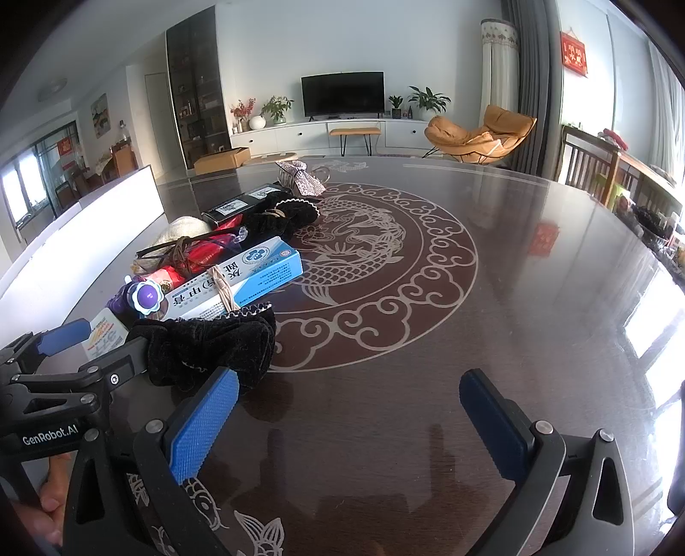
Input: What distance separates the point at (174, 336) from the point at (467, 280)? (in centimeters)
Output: 21 centimeters
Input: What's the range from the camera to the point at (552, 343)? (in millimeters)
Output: 148 millimeters
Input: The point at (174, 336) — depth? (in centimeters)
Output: 12 centimeters
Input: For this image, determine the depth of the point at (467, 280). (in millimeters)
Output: 203 millimeters
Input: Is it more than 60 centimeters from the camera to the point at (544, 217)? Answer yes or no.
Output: no
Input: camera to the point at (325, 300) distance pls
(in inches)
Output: 8 inches
